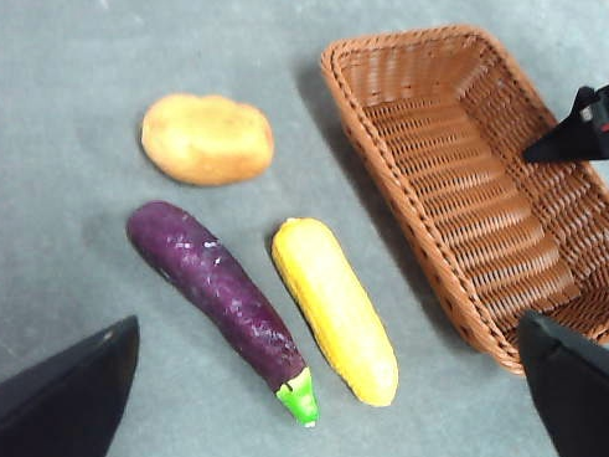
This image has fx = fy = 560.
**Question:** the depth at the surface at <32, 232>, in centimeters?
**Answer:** Looks like 36.3 cm.

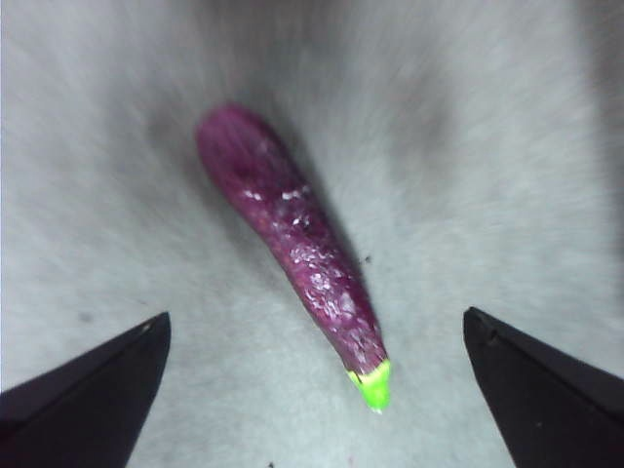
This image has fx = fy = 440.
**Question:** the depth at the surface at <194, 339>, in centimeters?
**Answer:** Looks like 23.1 cm.

